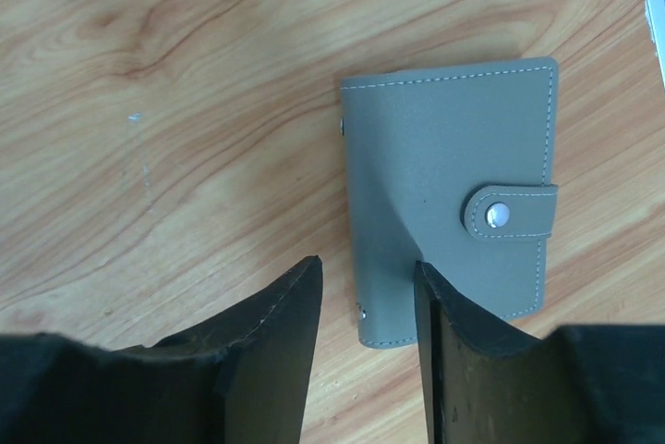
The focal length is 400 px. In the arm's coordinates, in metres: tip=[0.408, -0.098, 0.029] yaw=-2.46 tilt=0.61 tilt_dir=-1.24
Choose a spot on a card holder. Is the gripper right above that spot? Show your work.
Card holder: pixel (450, 127)
Spot straight below the gripper: (366, 267)
Gap right in the picture ≈ 0.030 m
Gap up in the picture ≈ 0.051 m
Picture right, in the arm's axes = (cos(yaw), sin(yaw)) = (cos(-2.46), sin(-2.46)) = (-0.777, -0.630)
Picture up, in the arm's axes = (-sin(yaw), cos(yaw)) = (0.630, -0.777)
Move = gap right × picture right + gap up × picture up = 0.030 × (-0.777, -0.630) + 0.051 × (0.630, -0.777) = (0.009, -0.059) m
Goal = tip + move = (0.408, -0.098) + (0.009, -0.059) = (0.417, -0.157) m
Distance to move = √(0.009² + (-0.059)²) = 0.060 m
Lined up (within 0.02 m)? 0.060 ≥ 0.02, so no
